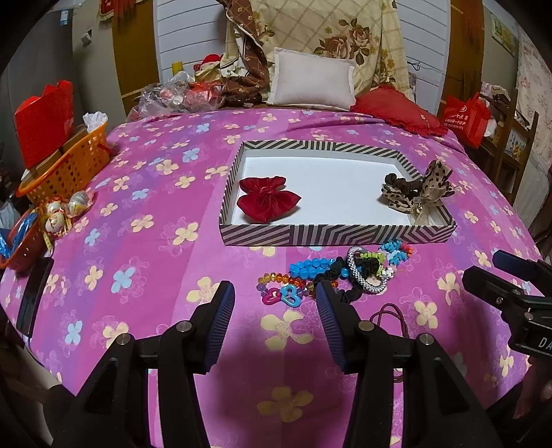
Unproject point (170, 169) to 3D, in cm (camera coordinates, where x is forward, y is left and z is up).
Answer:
(37.9, 21.4, 12.5)

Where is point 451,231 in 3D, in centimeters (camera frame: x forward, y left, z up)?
(23.1, -25.4, 0.0)

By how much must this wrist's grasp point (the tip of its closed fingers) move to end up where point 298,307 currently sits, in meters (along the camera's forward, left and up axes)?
(0.069, -0.022, -0.040)

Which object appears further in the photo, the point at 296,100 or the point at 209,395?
the point at 296,100

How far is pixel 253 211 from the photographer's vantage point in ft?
0.832

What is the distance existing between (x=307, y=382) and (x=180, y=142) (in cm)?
57.1

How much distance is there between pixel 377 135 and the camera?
53.3 centimetres

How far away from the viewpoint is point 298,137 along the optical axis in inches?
18.90

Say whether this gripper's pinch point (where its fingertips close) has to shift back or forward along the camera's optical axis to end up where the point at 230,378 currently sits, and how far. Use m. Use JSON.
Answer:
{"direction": "forward", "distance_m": 0.020}

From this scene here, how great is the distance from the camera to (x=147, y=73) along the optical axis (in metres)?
0.844

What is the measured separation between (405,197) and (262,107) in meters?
0.777

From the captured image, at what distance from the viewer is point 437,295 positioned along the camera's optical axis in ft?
0.643

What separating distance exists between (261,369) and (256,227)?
14.2 cm

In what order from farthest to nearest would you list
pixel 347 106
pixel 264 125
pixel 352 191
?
1. pixel 347 106
2. pixel 264 125
3. pixel 352 191

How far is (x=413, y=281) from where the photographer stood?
21.2 cm

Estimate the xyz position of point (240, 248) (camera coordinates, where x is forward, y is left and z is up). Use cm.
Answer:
(24.9, 4.3, -2.1)

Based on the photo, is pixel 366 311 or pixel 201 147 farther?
pixel 201 147

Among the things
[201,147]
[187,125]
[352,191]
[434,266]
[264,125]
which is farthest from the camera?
[187,125]

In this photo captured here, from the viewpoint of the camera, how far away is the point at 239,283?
0.715 ft

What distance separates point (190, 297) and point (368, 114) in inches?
31.32

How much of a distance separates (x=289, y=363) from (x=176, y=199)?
0.288 meters

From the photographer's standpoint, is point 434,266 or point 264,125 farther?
point 264,125

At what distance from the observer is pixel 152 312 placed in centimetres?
18.8

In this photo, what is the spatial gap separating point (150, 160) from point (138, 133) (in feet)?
0.928

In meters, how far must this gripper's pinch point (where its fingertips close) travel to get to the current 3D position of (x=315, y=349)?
0.090

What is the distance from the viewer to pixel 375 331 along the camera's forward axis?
0.071 m

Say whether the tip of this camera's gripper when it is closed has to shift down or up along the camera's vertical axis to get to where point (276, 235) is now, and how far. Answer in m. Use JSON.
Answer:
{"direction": "up", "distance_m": 0.031}
